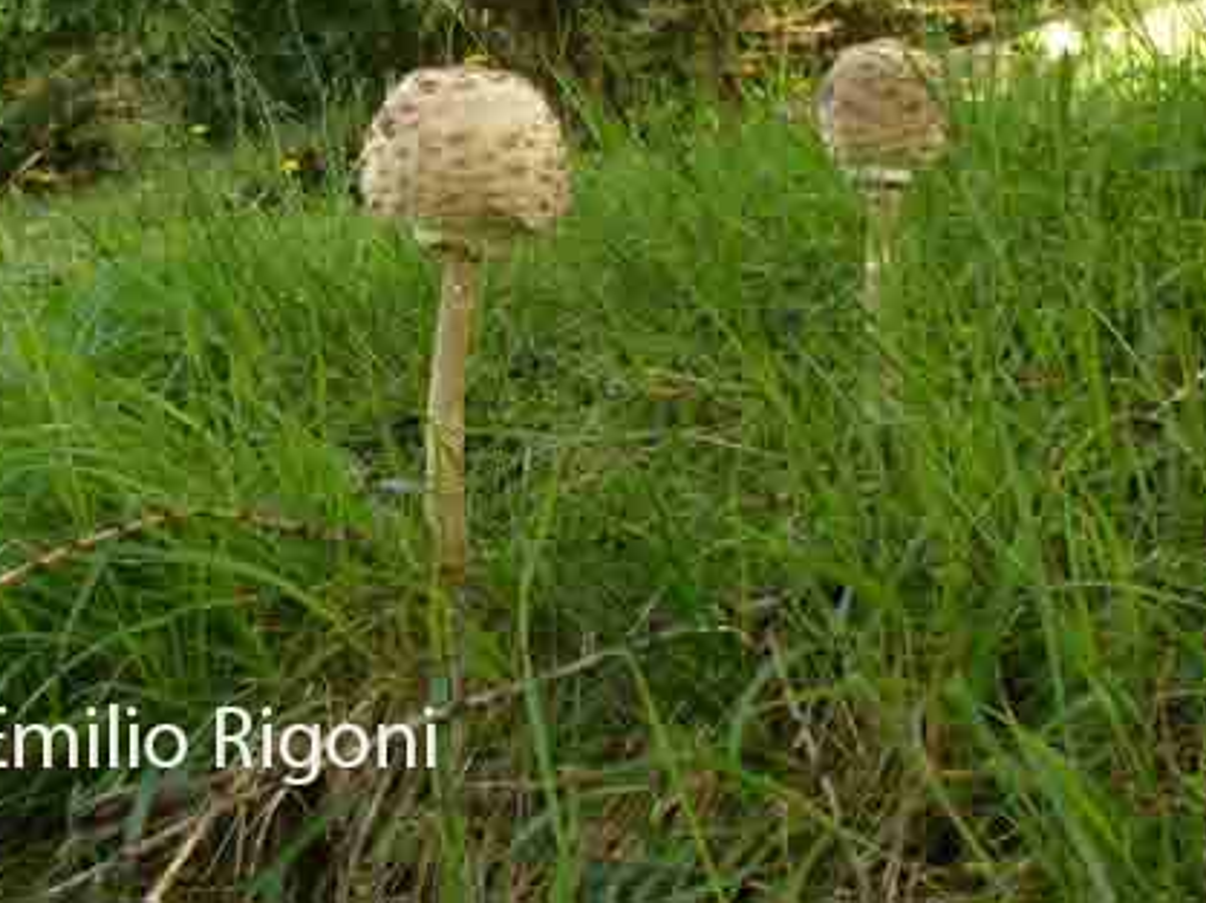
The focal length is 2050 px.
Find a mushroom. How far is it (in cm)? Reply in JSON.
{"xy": [465, 217], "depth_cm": 73.5}
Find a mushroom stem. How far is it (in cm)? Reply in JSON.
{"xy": [451, 416], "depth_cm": 75.4}
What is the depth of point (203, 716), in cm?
72.7
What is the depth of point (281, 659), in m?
0.744
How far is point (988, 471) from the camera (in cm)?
68.7
